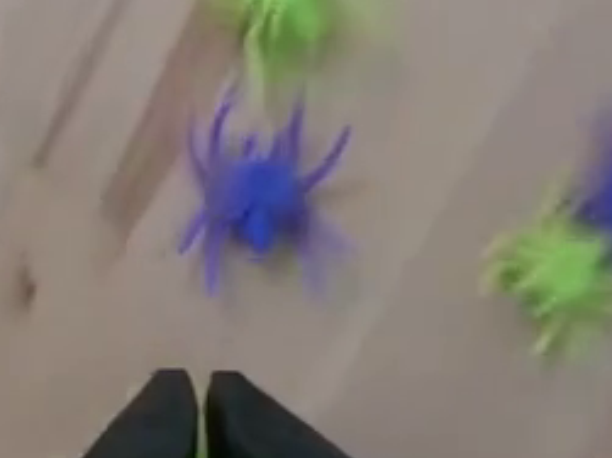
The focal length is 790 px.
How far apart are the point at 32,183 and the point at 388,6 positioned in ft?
0.224

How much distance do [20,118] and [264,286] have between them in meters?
0.048

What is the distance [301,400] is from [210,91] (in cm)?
5.4

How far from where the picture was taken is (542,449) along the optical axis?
0.498 ft

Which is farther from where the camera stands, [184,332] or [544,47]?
[544,47]

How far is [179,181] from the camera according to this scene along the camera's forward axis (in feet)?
0.423

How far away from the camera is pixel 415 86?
0.145 metres

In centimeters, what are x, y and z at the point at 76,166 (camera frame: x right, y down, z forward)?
(-3.7, -1.0, 12.3)

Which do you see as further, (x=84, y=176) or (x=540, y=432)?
(x=540, y=432)

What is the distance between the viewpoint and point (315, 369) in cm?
13.6

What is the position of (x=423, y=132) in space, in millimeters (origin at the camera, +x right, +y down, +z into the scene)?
(19, -16, 145)

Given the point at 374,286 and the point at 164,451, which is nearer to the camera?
the point at 164,451

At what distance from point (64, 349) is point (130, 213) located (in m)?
0.024

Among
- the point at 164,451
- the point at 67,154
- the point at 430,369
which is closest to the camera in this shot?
the point at 164,451

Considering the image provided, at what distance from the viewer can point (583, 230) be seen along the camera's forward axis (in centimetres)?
15.6

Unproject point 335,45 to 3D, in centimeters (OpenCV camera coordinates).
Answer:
(0.4, -3.1, 14.0)

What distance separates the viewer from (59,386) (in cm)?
12.0

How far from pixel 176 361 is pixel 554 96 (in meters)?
0.083

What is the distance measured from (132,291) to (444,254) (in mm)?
55

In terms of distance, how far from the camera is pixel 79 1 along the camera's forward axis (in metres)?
0.124

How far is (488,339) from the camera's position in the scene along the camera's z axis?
0.487ft

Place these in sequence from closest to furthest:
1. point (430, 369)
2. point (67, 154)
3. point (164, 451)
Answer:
point (164, 451) < point (67, 154) < point (430, 369)

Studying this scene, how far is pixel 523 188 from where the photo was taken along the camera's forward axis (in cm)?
15.2
